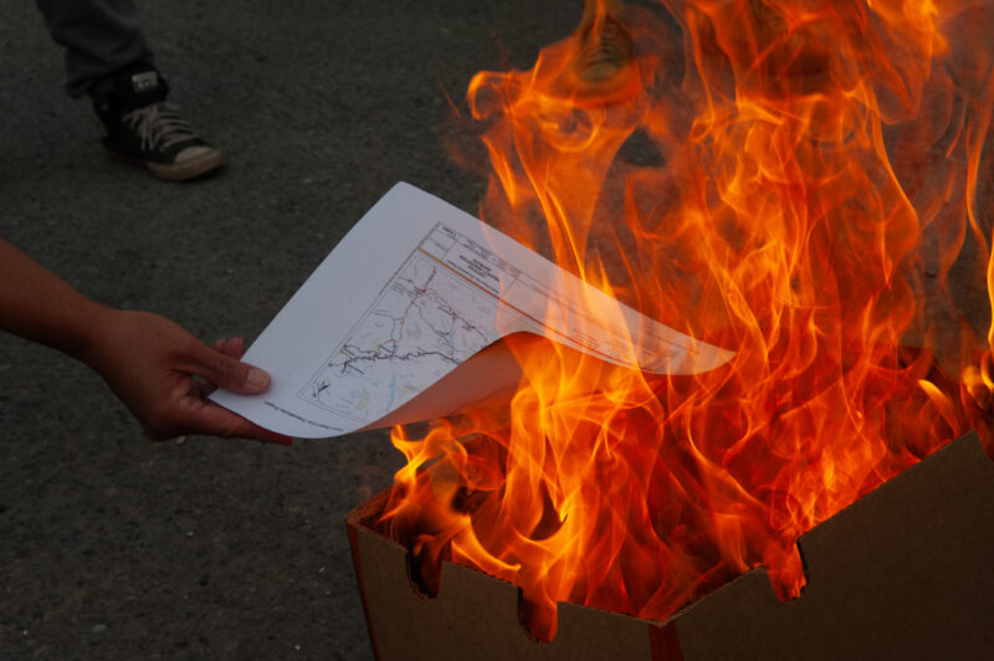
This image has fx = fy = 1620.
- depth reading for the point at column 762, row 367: 977 millimeters
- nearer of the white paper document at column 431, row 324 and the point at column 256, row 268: the white paper document at column 431, row 324
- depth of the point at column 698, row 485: 950 millimeters
